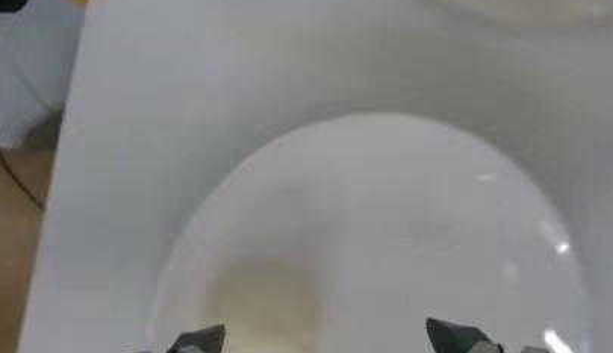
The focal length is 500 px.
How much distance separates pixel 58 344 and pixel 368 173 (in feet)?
0.78

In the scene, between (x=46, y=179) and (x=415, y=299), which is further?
(x=46, y=179)

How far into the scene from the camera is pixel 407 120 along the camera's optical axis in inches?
13.27

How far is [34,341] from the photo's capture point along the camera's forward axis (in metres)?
0.32

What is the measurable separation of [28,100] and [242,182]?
659 millimetres

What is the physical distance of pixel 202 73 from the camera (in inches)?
13.61

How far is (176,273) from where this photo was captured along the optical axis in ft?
1.02

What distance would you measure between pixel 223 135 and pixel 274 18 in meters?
0.09

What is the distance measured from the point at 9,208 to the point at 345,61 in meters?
0.93

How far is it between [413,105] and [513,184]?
0.09 meters

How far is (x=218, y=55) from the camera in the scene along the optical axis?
0.35 metres

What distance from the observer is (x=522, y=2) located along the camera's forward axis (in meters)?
0.35

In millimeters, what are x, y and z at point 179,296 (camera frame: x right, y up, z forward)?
(-82, -77, 314)

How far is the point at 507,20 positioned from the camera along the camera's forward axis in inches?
14.28

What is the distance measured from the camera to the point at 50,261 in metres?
0.32

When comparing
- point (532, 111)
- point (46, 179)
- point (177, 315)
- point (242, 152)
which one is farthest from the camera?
point (46, 179)

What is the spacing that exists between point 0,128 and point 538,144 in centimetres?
81.2

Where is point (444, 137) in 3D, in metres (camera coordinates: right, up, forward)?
(0.094, 0.026, 0.343)

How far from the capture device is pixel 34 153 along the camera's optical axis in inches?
40.41

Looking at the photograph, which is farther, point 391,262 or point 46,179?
point 46,179

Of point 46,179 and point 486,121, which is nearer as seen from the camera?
point 486,121

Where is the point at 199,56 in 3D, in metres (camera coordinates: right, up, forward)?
(-0.073, 0.080, 0.346)

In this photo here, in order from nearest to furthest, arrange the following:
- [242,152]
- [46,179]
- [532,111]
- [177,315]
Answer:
[177,315] → [242,152] → [532,111] → [46,179]
